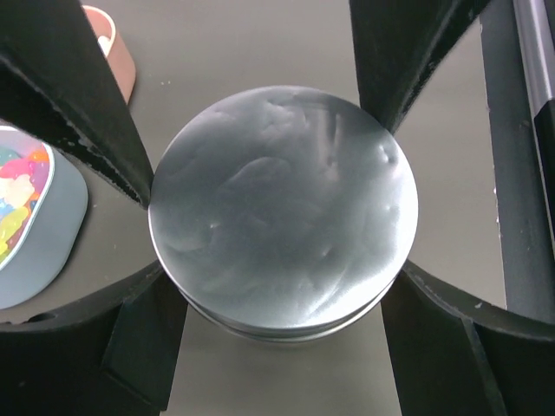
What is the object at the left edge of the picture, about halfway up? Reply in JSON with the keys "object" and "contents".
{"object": "light blue container", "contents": "colourful candy-like pieces"}
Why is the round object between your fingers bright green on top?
It isn't green; its top is a shiny silver-grey.
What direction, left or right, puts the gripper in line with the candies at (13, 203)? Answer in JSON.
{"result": "left"}
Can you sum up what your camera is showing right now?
My black gripper fingers surround a round, silvery, dented metallic object above a grey surface, with a pale blue container of colourful pieces and part of a pinkish container off to the left.
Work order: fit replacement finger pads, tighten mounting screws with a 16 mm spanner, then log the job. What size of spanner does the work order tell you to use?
The work order calls for a 16 mm spanner.
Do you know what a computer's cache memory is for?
It keeps frequently used data close to the processor so that it can be reached faster than from main memory.
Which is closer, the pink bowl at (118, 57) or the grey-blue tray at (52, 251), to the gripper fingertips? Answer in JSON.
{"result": "grey-blue tray"}
